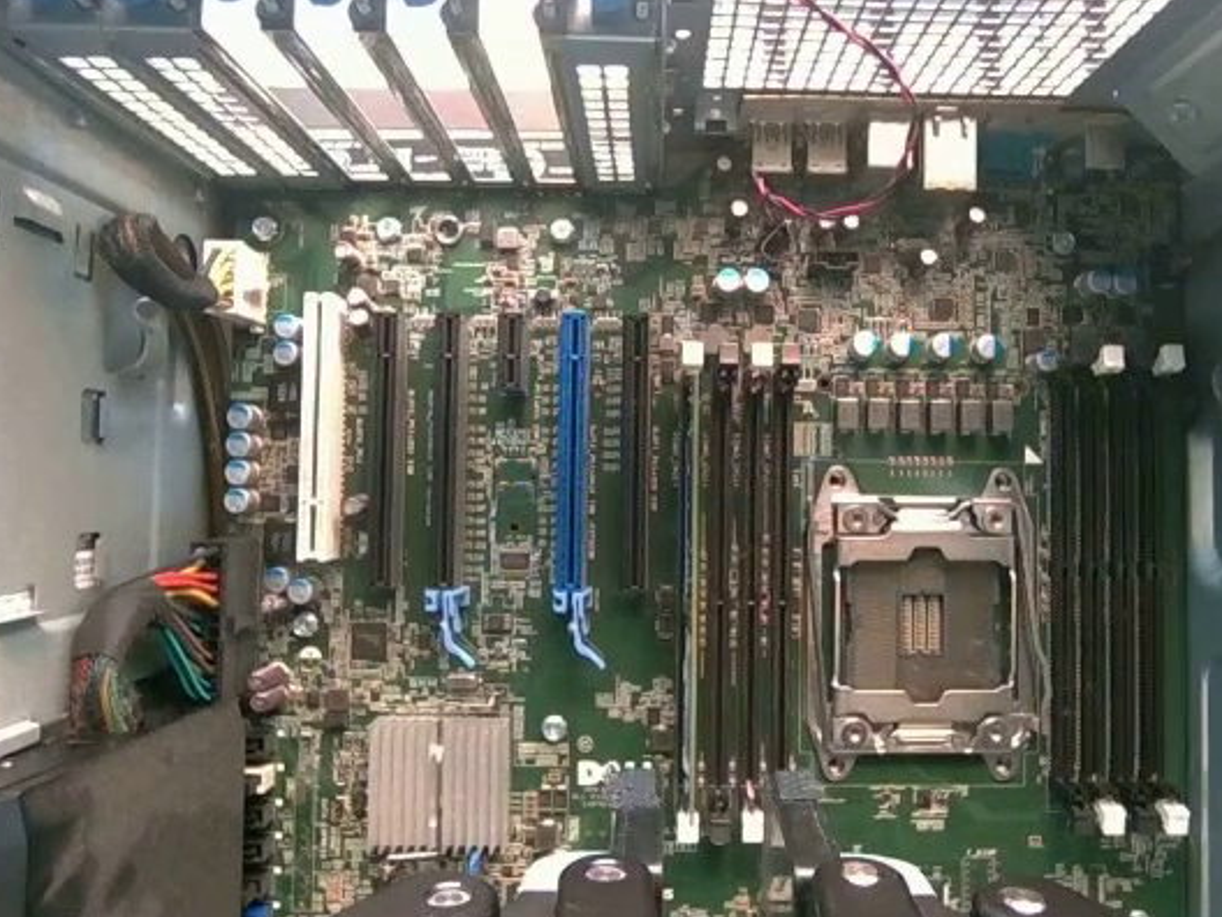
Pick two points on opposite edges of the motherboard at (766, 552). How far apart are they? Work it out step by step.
Real span: about 30.9 cm
Opposite edges: (268, 566), (1180, 541)
Apparent span = sqrt((1180 - 268)^2 + (566 - 541)^2) = 912 px
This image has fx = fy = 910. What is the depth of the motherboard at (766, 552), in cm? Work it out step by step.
Depth = focal length * real span / apparent span = 910 * 30.9 / 912 = 30.8 cm
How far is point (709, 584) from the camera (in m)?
0.305
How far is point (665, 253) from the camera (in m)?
0.313
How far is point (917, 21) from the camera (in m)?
0.234
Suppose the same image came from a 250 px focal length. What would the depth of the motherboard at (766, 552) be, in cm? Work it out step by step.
Depth = focal length * real span / apparent span = 250 * 30.9 / 912 = 8.5 cm
